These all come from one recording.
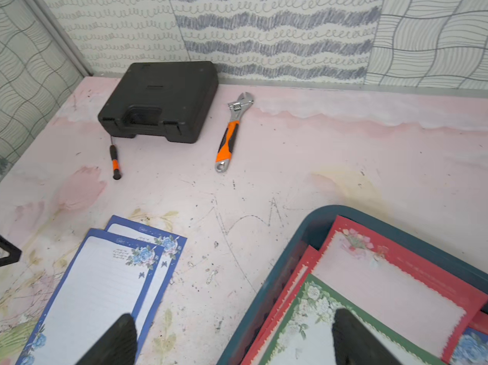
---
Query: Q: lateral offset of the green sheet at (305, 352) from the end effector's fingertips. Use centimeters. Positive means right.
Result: +9.0
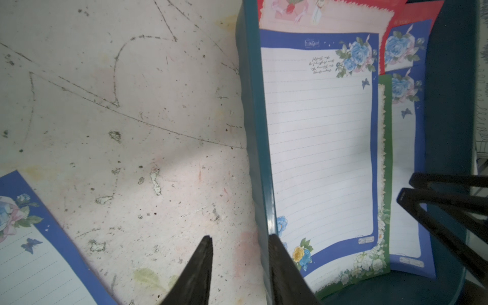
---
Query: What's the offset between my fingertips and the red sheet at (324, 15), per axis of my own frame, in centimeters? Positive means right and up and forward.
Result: (+8.3, +12.1, +14.2)
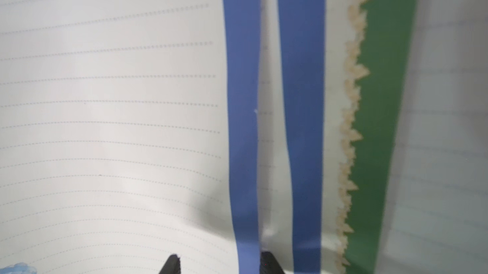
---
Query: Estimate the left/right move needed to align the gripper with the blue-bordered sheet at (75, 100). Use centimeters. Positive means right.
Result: -6.1
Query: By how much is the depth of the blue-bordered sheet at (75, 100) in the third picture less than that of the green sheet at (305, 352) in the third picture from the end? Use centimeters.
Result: 22.5
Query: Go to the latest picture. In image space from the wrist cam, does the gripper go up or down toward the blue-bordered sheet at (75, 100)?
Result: up
